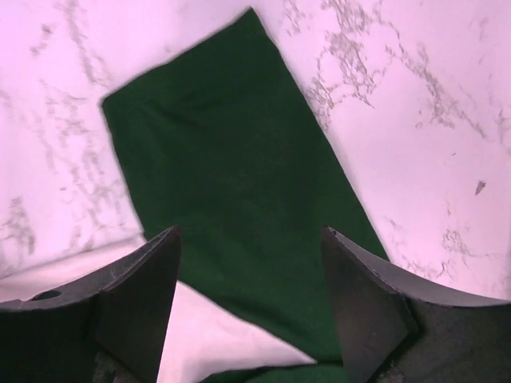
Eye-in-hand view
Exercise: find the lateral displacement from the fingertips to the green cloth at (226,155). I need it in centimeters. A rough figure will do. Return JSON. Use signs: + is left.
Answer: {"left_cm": 2}
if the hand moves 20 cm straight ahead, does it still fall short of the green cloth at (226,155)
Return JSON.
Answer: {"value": false}
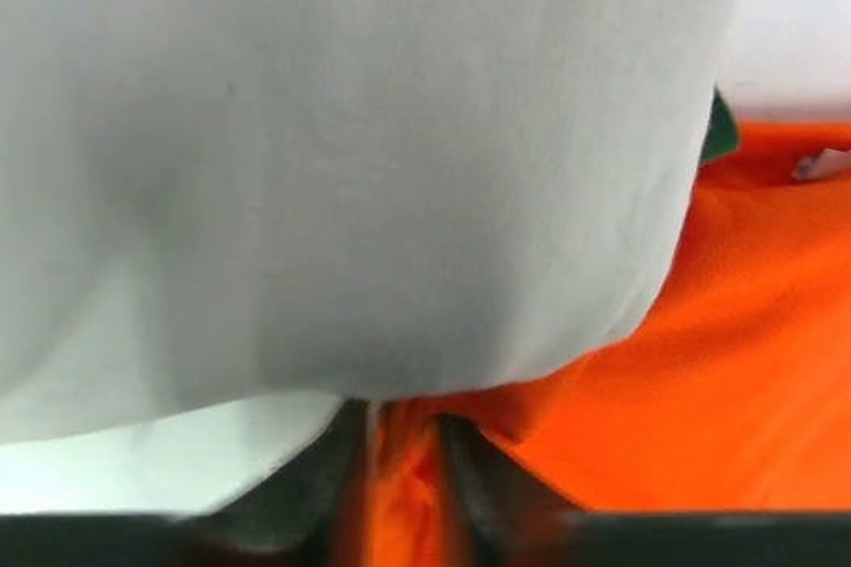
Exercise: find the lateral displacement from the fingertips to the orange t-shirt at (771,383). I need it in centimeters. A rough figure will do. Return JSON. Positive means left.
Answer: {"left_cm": -10}
